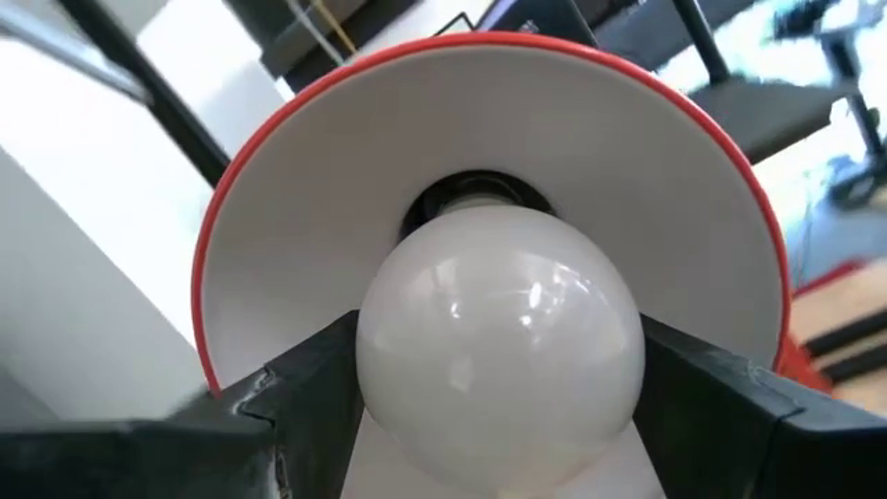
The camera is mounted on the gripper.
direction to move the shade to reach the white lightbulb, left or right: right
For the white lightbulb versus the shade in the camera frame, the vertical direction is down.
